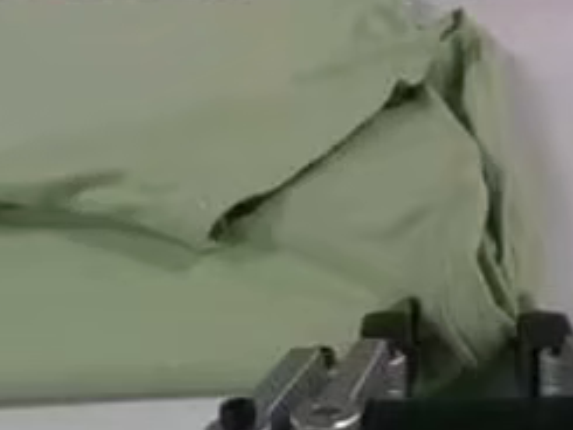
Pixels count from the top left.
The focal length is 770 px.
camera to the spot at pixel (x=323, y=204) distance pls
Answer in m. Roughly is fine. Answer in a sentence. The camera sees the spot at pixel (x=323, y=204) at a depth of 0.27 m.
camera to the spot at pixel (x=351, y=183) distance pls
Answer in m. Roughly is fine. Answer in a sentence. The camera sees the spot at pixel (x=351, y=183) at a depth of 0.28 m.
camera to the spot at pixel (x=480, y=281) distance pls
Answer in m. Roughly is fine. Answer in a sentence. The camera sees the spot at pixel (x=480, y=281) at a depth of 0.23 m.
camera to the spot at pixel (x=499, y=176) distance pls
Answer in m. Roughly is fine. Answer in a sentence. The camera sees the spot at pixel (x=499, y=176) at a depth of 0.27 m.
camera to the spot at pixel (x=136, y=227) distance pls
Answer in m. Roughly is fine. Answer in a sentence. The camera sees the spot at pixel (x=136, y=227) at a depth of 0.29 m.
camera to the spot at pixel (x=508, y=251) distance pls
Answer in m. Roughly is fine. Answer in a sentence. The camera sees the spot at pixel (x=508, y=251) at a depth of 0.25 m.
